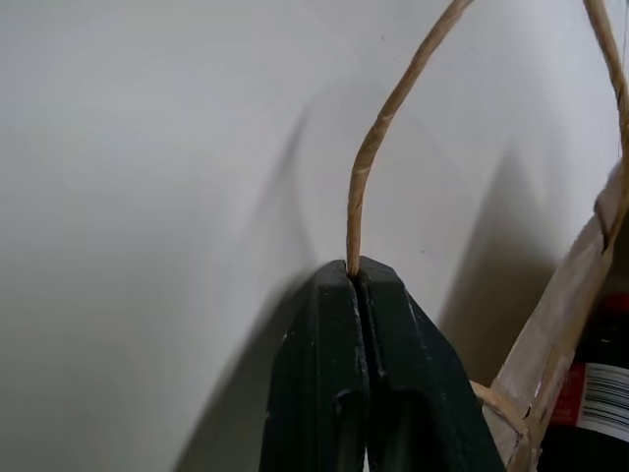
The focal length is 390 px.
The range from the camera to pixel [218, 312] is three inches.
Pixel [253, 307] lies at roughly three inches from the camera.
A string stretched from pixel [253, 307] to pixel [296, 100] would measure two inches.
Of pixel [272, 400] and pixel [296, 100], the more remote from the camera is pixel [296, 100].
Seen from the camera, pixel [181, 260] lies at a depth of three inches.
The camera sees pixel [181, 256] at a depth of three inches.
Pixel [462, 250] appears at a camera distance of six inches.
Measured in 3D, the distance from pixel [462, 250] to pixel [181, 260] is four inches.
